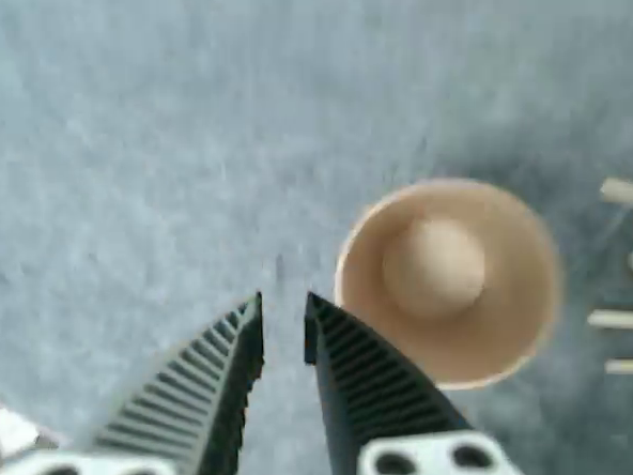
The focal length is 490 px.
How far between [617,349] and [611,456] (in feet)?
0.181

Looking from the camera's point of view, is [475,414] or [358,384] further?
[475,414]

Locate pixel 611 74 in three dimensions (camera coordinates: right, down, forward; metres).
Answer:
(0.140, -0.078, 0.235)

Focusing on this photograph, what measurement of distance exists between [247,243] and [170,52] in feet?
0.339

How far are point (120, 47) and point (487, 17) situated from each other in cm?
18.3

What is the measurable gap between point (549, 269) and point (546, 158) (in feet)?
0.236

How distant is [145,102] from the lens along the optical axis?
0.246 meters

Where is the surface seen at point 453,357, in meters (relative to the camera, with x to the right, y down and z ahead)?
(0.057, 0.050, 0.204)

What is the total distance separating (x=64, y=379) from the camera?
26.8 centimetres

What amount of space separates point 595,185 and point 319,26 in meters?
0.151

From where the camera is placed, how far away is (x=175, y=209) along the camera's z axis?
25.0cm

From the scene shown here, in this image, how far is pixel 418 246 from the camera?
234mm

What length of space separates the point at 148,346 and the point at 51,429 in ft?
0.260

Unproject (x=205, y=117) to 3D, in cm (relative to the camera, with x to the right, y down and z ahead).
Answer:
(-5.6, -6.1, 24.5)

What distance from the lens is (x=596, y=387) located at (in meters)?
0.237

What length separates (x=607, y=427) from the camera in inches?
9.44

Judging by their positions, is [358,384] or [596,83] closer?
[358,384]

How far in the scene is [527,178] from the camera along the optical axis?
0.774 ft

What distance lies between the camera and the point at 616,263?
0.754 ft

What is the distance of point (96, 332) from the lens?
0.262 m
